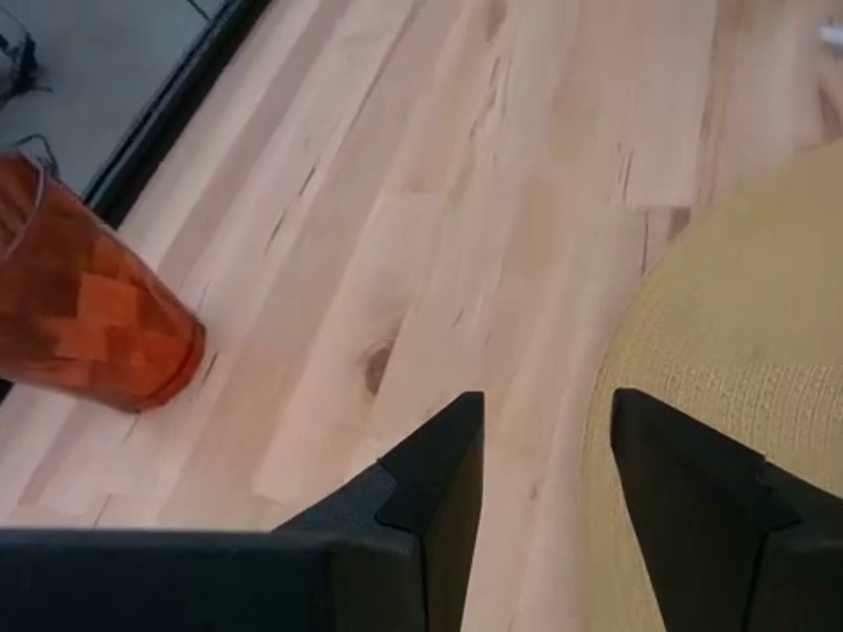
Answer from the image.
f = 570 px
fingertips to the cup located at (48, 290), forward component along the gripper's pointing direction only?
approximately 0.123 m

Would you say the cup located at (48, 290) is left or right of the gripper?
left

